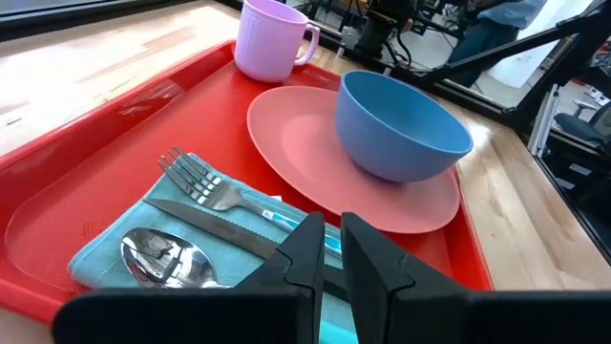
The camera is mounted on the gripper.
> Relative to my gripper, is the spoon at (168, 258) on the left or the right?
left
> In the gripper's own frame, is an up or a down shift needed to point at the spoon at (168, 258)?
down
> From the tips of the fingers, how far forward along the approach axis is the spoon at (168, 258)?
roughly 5.6 cm
